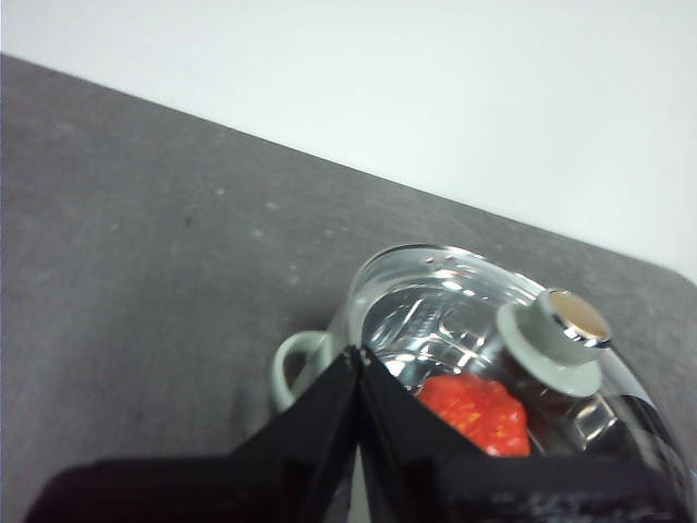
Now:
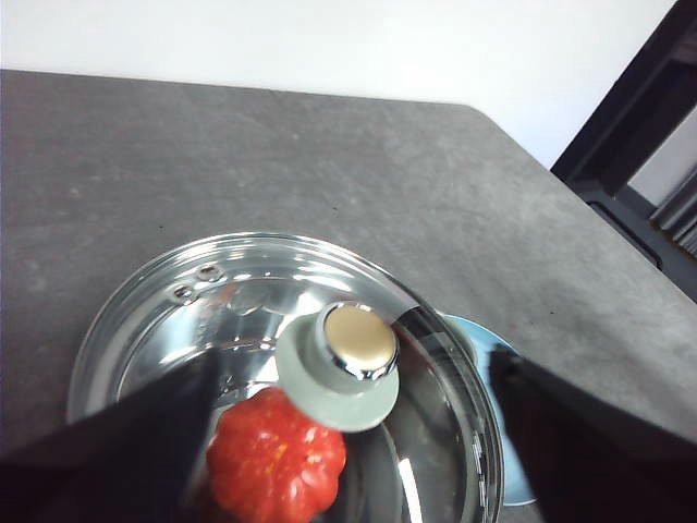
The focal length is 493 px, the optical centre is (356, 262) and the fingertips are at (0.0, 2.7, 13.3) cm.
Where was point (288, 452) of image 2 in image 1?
[480, 420]
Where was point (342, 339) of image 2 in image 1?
[563, 310]
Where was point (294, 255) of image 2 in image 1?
[507, 290]
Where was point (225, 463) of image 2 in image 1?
[427, 407]
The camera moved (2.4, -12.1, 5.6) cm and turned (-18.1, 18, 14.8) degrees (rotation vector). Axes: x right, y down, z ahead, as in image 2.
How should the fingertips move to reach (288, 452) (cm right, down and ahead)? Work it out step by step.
Match in image 1: (480, 420)
Lens distortion: small
Without the rotation = (480, 420) rotated by (18.1, -18, -14.8) degrees = (335, 243)
Disparity in y = 243 − 452 = -209 px
Pixels from centre = 243 − 262 = -19 px
Depth = (focal length × move down − pixels from centre × move ahead) ÷ disparity = (493 × (-12.1) − (-19) × 5.6) ÷ (-209) = (-5965.3 − (-106.4)) ÷ (-209) = -5858.9 ÷ (-209) = 28.0 cm
Right of the camera = (x − centre x) × depth ÷ focal length = (288 − 356) × 28.0 ÷ 493 = -3.9 cm
Down from the camera = (y − centre y) × depth ÷ focal length = (452 − 262) × 28.0 ÷ 493 = 10.8 cm
From the fingertips = (right, down, depth) − fingertips = (-3.9, 10.8, 28.0) − (0.0, 2.7, 13.3) = (-3.9, 8.1, 14.7) cm
Is that point where the fingertips would close? no
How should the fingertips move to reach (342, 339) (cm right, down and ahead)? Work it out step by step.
Match in image 1: (563, 310)
Lens distortion: small
Without the rotation = (563, 310) rotated by (18.1, -18, -14.8) degrees = (387, 122)
Disparity in y = 122 − 339 = -217 px
Pixels from centre = 122 − 262 = -140 px
Depth = (focal length × move down − pixels from centre × move ahead) ÷ disparity = (493 × (-12.1) − (-140) × 5.6) ÷ (-217) = (-5965.3 − (-784)) ÷ (-217) = -5181.3 ÷ (-217) = 23.9 cm
Right of the camera = (x − centre x) × depth ÷ focal length = (342 − 356) × 23.9 ÷ 493 = -0.7 cm
Down from the camera = (y − centre y) × depth ÷ focal length = (339 − 262) × 23.9 ÷ 493 = 3.7 cm
From the fingertips = (right, down, depth) − fingertips = (-0.7, 3.7, 23.9) − (0.0, 2.7, 13.3) = (-0.7, 1.0, 10.6) cm
Is that point where the fingertips would close? no
